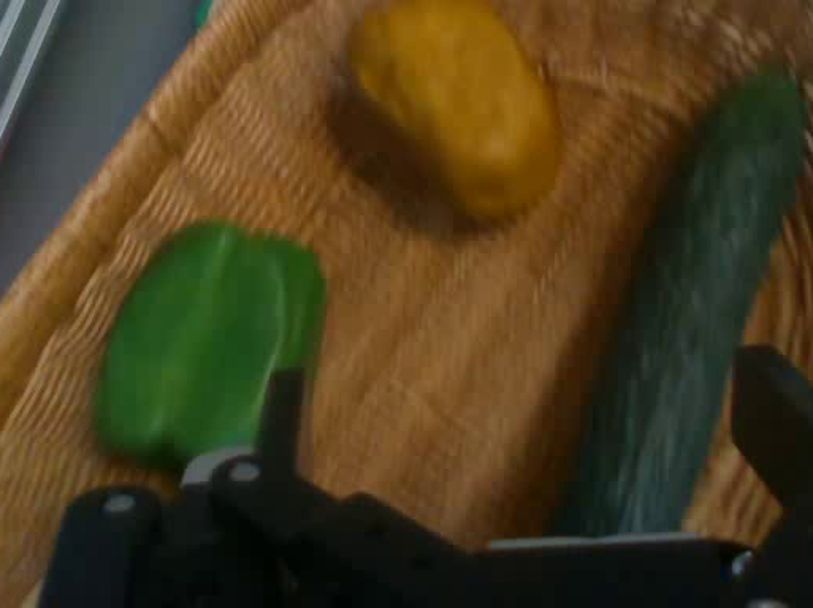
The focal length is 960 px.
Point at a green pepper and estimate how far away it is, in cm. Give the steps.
Position in the image: (205, 341)
Endpoints: (181, 465), (242, 229)
Size in the image = √((242 − 181)² + (465 − 229)²) = 244 px
Actual size ≈ 7.8 cm
Depth = focal length × actual size / size in the image = 960 × 7.8 / 244 = 30.7 cm
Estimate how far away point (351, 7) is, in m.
0.35
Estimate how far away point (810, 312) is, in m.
0.31
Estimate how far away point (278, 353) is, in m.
0.30
